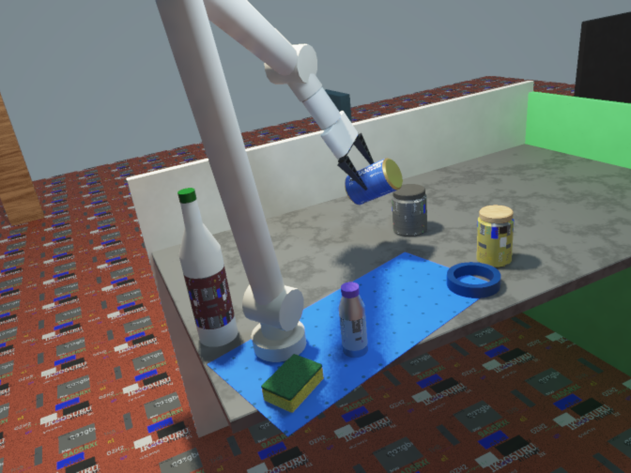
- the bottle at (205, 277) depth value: 89.4cm
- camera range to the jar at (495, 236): 107.6cm
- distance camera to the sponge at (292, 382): 80.2cm
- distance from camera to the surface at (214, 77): 65.9cm
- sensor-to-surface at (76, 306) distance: 250.0cm
